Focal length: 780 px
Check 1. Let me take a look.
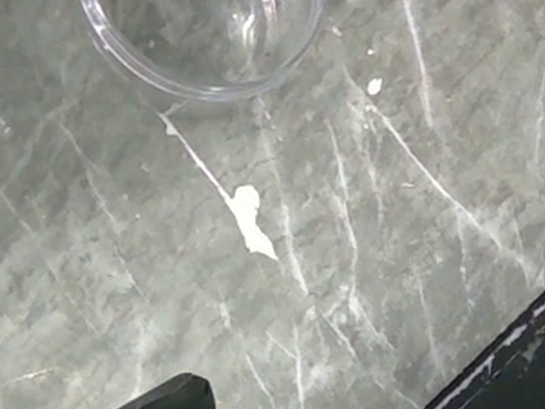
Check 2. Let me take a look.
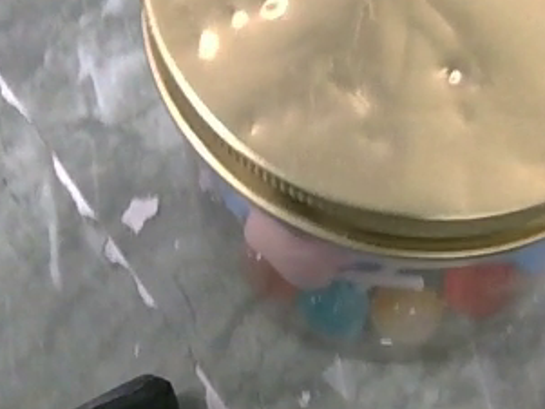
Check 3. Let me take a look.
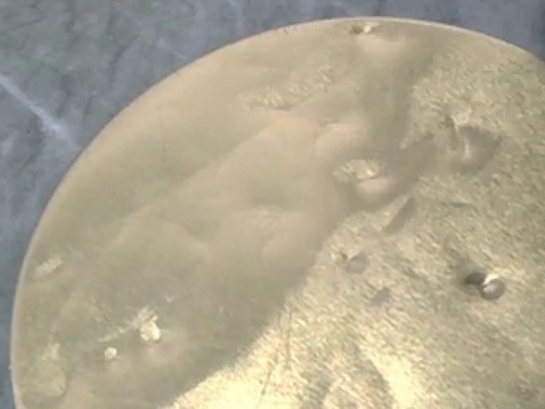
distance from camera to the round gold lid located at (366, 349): 84 mm.
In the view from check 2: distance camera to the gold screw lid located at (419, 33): 111 mm.
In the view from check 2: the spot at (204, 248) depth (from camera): 172 mm.
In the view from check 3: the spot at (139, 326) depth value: 90 mm.
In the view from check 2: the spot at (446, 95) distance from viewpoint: 107 mm.
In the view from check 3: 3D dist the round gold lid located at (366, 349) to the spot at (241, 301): 15 mm.
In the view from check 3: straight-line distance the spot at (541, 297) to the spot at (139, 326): 45 mm.
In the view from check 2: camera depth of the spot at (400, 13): 113 mm.
